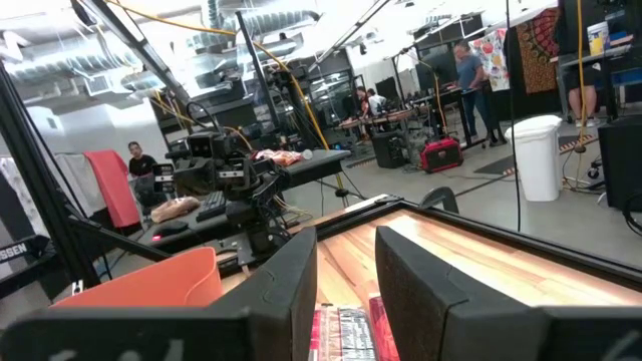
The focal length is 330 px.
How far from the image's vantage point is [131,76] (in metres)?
4.23

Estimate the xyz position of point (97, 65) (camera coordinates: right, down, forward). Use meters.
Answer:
(-2.512, -1.324, 3.639)

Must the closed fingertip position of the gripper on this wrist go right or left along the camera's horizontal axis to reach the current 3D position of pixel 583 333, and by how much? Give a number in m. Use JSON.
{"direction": "right", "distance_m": 0.018}

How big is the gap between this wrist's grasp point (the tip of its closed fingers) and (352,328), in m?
0.37

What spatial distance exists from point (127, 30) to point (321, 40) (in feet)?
10.11

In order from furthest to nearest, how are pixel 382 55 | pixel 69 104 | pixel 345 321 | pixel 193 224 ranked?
pixel 382 55
pixel 69 104
pixel 193 224
pixel 345 321

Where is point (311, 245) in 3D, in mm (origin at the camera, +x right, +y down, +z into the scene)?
(-2, 17, 89)

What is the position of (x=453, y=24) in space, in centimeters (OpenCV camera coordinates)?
(203.9, -237.7, 483.9)

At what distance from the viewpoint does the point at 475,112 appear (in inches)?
180.03

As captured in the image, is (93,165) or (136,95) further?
(136,95)

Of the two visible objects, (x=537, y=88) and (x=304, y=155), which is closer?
(x=304, y=155)

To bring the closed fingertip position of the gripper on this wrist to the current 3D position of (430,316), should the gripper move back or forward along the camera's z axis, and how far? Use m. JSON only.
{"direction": "back", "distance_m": 0.044}

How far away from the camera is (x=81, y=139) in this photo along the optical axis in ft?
13.42

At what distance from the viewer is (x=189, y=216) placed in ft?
3.80

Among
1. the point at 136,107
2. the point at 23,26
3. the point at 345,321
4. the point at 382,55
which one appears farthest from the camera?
the point at 382,55

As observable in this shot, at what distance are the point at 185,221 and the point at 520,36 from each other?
498.2 cm

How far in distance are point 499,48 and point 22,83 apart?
18.917 ft

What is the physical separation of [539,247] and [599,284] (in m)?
0.09

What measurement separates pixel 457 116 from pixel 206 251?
4.54 metres

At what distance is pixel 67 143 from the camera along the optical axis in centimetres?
400.4

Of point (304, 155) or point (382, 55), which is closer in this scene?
point (304, 155)

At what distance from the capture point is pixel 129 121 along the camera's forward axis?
440.2cm

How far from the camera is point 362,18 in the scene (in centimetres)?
490.6

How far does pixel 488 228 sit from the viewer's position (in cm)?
56.0

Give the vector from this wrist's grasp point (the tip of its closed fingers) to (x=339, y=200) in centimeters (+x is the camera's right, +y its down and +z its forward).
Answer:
(9.9, 7.6, 159.8)

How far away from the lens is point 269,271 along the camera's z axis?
7.1cm

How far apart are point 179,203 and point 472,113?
4.16 meters
